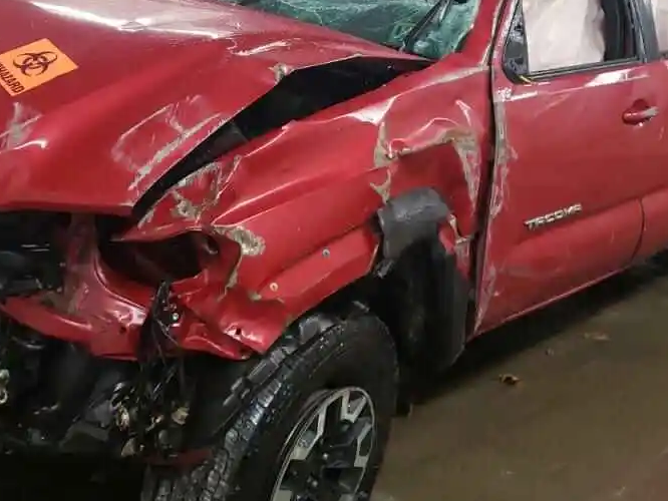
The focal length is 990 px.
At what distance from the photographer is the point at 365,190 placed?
86.8 inches

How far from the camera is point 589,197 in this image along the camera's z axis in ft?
10.2

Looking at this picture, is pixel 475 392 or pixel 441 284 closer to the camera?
pixel 441 284

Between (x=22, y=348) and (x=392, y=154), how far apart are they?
93 cm

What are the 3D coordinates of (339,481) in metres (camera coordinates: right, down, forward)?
(0.01, 0.56, 2.42)

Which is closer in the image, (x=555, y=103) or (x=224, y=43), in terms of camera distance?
(x=224, y=43)

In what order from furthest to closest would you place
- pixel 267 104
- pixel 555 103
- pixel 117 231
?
pixel 555 103
pixel 267 104
pixel 117 231

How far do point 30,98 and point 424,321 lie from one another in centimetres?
119

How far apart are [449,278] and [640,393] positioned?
56.2 inches

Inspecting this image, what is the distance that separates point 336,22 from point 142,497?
1473mm

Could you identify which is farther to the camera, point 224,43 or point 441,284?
point 441,284

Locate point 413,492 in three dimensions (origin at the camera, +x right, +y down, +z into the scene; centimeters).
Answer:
(23, 69, 287)

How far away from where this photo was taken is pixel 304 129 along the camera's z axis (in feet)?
6.88

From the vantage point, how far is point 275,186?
6.54ft

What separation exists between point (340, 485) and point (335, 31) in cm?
115

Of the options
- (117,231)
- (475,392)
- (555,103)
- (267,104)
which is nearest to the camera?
(117,231)

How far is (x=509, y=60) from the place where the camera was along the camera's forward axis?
273 centimetres

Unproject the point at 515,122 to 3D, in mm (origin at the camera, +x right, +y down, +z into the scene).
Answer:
(489, -347, 2680)

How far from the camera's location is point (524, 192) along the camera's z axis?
2782 millimetres

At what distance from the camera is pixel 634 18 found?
327cm

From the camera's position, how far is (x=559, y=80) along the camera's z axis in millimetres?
2877

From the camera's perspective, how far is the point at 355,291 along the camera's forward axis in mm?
2396

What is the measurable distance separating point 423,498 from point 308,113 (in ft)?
3.87
